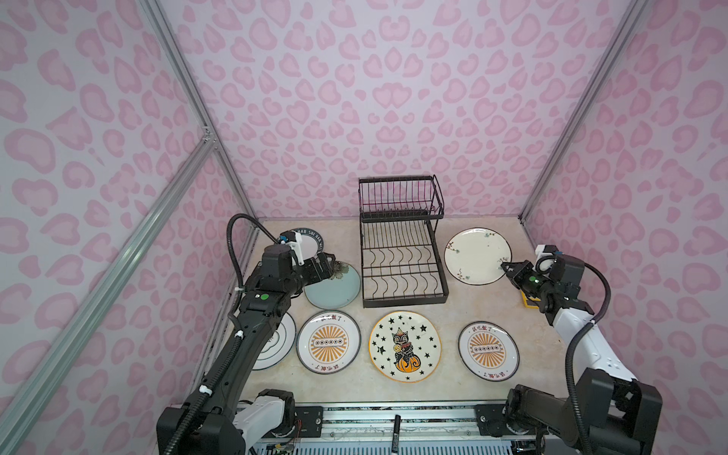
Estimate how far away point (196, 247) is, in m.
0.90
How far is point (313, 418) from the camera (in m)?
0.75
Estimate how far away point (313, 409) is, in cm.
76.8
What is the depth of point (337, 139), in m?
0.99
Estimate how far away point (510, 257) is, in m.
0.85
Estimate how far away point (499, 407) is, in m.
0.76
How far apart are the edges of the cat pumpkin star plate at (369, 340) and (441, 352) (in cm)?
22.1
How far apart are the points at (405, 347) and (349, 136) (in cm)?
72.6
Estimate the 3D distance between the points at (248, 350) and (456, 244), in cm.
68.7
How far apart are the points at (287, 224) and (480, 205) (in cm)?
83.4
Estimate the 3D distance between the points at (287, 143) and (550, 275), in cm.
90.5
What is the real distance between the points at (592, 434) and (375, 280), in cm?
69.4
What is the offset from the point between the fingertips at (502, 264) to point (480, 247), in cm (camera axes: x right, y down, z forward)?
-3.9, -5.1, 6.9
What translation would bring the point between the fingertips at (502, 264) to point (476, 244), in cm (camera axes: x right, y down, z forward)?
-5.1, -6.0, 7.7
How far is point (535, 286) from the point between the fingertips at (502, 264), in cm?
14.5
